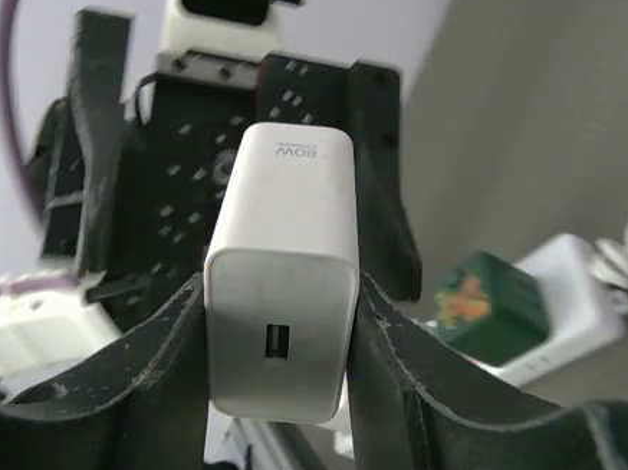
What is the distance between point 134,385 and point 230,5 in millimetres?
210

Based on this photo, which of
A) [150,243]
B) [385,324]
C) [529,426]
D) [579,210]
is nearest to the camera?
[529,426]

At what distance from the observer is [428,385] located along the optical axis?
0.08 m

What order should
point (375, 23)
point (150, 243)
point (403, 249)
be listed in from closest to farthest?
point (403, 249) → point (150, 243) → point (375, 23)

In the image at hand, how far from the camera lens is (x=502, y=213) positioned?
53.7 centimetres

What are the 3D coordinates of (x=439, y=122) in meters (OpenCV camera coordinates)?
(0.159, -0.143, 0.716)

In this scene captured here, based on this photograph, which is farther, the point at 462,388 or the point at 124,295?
the point at 124,295

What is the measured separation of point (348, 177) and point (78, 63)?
0.13 meters

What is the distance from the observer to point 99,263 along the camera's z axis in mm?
151

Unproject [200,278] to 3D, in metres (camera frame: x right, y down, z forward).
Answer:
(-0.027, 0.010, 0.132)

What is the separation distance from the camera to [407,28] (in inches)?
34.82

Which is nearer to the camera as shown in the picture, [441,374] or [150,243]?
[441,374]

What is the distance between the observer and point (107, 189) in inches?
6.24

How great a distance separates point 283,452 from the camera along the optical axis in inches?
28.05

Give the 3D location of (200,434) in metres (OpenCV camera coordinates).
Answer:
(-0.023, 0.039, 0.113)

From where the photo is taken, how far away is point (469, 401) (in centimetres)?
7.1

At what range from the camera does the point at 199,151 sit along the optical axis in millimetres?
236

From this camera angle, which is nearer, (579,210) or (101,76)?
(101,76)

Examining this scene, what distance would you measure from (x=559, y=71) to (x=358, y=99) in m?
0.40

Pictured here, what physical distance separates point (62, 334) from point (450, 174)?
44.7cm

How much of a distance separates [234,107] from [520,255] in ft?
1.10

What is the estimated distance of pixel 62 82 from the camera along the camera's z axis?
73.6cm

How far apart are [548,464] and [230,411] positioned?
100 millimetres
